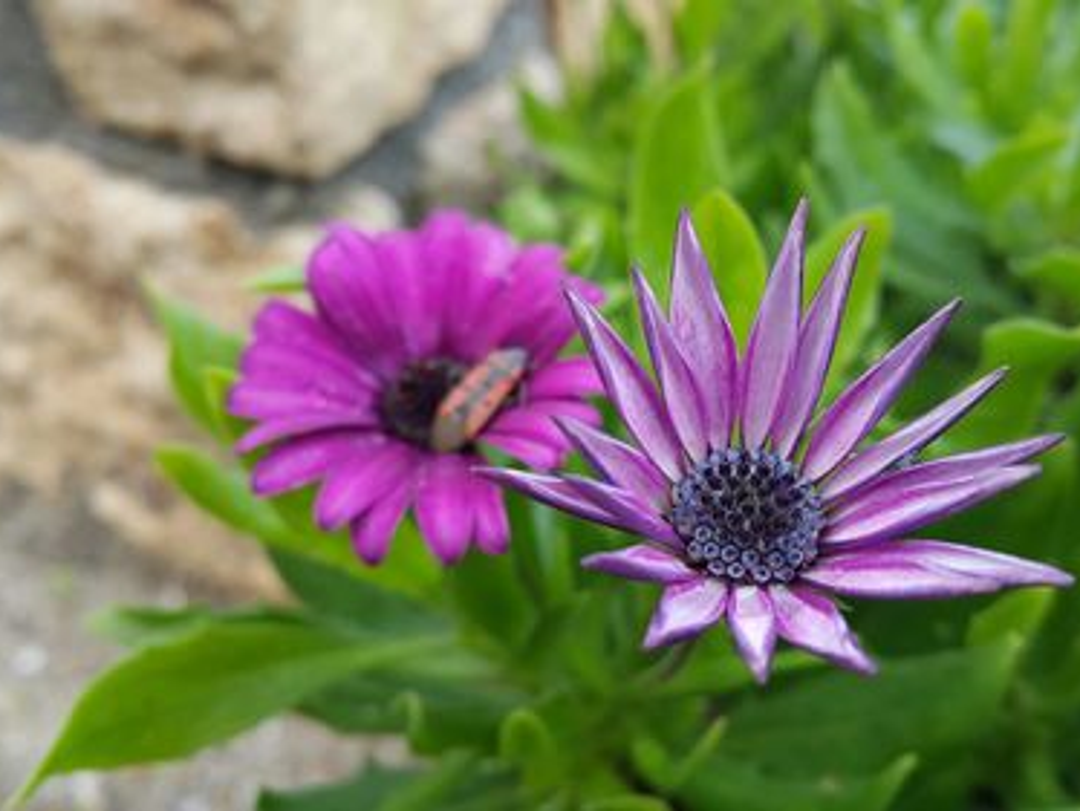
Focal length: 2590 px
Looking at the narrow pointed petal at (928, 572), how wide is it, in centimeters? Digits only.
0.5
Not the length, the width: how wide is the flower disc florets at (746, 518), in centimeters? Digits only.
1.4
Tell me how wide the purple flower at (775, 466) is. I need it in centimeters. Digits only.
4.8
